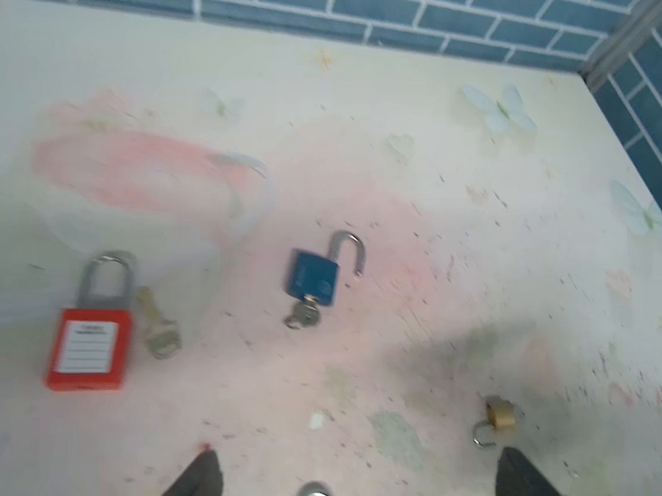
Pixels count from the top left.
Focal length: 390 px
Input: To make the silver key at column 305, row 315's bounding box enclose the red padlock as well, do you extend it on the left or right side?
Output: Left
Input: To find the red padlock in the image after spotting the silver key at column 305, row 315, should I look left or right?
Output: Left
